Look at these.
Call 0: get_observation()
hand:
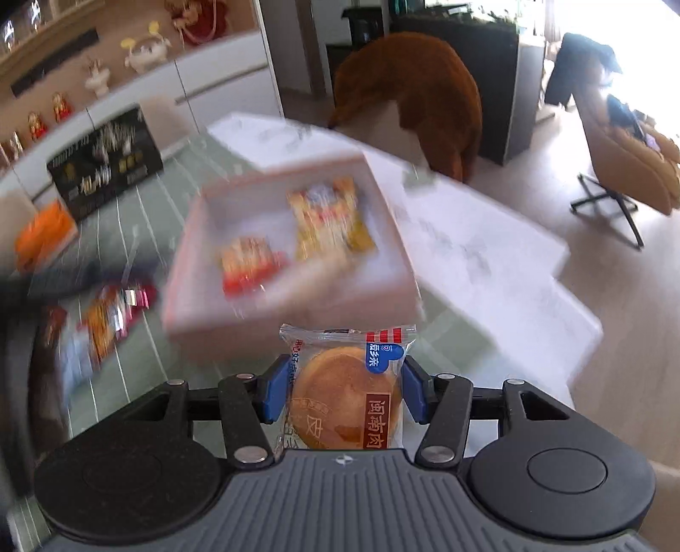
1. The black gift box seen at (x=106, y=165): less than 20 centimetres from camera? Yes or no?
No.
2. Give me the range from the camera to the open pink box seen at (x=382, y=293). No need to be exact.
Around 22 centimetres.
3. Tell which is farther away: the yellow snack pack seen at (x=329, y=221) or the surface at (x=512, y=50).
The surface at (x=512, y=50).
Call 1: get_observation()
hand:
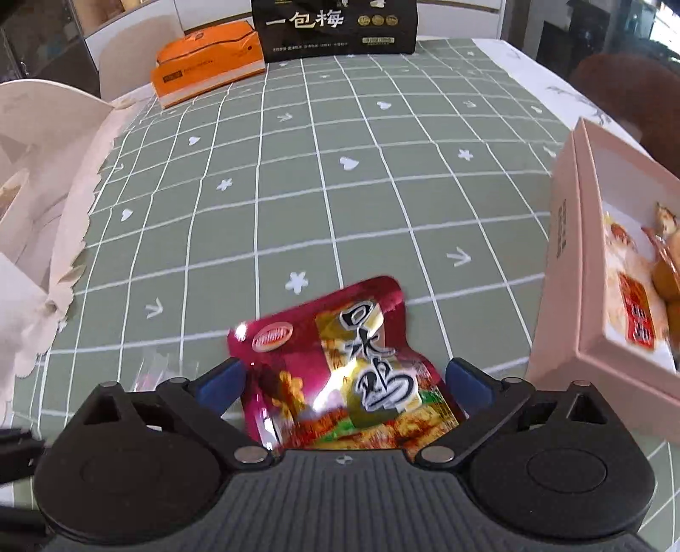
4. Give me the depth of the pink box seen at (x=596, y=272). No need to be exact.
Around 11 centimetres.
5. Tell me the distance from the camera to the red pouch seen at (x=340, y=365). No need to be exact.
Around 13 centimetres.
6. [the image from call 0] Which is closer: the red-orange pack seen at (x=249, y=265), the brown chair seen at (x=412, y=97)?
The red-orange pack.
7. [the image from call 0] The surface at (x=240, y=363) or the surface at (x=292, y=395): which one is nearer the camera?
The surface at (x=292, y=395).
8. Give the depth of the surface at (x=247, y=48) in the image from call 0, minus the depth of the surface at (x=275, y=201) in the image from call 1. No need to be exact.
85 centimetres.
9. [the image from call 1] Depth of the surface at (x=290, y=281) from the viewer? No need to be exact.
Around 18 centimetres.
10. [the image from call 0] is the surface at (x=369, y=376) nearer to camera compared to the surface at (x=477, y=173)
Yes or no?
Yes.
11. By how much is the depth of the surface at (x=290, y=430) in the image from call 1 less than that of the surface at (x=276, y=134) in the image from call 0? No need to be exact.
42 centimetres.
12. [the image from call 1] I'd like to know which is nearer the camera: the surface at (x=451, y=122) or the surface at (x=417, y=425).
The surface at (x=417, y=425).
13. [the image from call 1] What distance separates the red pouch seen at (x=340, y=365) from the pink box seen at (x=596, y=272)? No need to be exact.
Around 12 centimetres.
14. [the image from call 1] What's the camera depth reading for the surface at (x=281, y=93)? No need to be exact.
Around 31 centimetres.
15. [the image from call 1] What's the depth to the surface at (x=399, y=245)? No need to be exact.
Around 19 centimetres.
